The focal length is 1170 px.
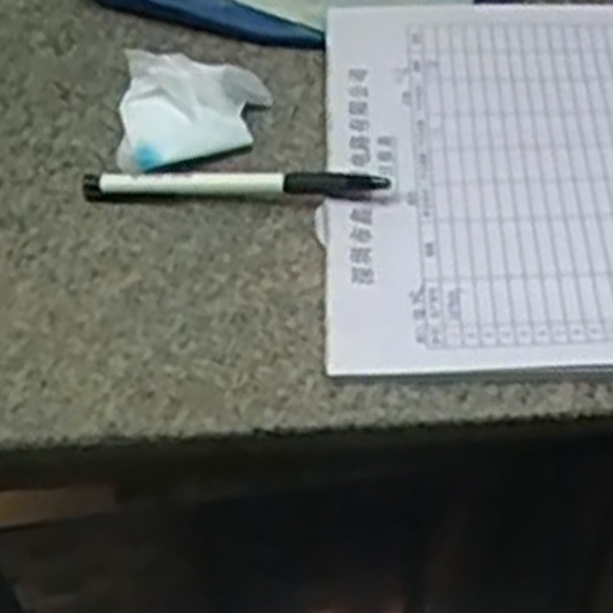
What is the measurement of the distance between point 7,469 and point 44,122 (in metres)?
0.18

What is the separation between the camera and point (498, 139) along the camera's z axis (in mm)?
516

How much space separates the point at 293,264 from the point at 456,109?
0.11m

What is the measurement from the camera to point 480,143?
1.687 ft

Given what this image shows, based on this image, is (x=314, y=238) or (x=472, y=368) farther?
(x=314, y=238)

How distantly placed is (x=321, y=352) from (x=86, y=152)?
159mm

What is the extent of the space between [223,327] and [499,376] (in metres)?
0.11

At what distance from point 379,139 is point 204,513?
18.0 cm

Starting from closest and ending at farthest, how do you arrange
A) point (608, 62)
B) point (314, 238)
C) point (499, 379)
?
point (499, 379) < point (314, 238) < point (608, 62)

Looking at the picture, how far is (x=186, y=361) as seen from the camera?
45.4 centimetres

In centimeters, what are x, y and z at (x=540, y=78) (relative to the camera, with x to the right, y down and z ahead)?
(10.8, -10.5, 53.8)

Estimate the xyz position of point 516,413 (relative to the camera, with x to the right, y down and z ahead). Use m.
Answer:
(0.077, 0.039, 0.433)

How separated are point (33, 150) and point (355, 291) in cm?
17.4

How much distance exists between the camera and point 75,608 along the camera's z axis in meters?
0.50

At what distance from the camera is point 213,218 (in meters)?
0.50

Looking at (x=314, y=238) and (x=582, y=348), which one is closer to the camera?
(x=582, y=348)

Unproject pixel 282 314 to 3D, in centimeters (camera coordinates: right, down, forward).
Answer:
(-1.0, 0.3, 46.6)

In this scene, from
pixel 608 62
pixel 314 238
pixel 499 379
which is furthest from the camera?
pixel 608 62

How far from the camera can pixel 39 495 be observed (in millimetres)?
448

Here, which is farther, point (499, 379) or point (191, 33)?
point (191, 33)

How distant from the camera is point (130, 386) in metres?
0.45

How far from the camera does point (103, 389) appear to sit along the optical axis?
0.45 meters

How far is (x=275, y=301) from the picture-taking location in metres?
0.47
